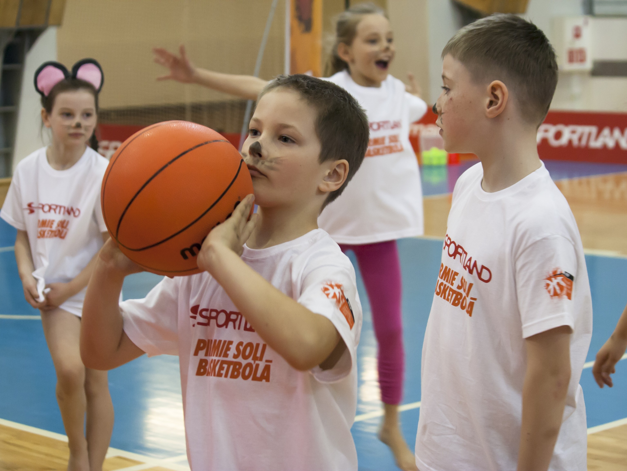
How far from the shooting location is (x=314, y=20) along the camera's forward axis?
21.7ft

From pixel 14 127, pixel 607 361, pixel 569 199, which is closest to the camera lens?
pixel 607 361

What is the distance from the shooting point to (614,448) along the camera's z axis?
3332 mm

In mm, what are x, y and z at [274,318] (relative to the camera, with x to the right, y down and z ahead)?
(-65, 139, 1359)

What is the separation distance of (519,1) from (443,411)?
1454 centimetres

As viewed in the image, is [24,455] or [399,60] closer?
[24,455]

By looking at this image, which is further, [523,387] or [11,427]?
[11,427]

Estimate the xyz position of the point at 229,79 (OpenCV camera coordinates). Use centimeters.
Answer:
(-37, -68, 355)

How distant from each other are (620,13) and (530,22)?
1722 cm

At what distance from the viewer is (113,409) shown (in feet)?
11.5

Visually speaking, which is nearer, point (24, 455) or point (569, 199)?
point (24, 455)

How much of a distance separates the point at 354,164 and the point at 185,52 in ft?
5.27

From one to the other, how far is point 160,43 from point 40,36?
304cm

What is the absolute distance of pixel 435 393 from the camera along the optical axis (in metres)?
1.83

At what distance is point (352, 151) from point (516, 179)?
35cm

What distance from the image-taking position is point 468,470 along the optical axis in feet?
5.73

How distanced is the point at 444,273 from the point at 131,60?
13.9 m

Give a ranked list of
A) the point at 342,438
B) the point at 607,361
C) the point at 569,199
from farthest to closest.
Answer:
the point at 569,199, the point at 607,361, the point at 342,438

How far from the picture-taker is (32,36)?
11743mm

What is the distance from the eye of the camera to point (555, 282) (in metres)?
1.55

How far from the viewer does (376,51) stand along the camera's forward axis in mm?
3500

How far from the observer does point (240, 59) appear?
1440 centimetres

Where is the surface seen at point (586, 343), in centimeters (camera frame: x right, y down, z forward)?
(58, 23, 171)
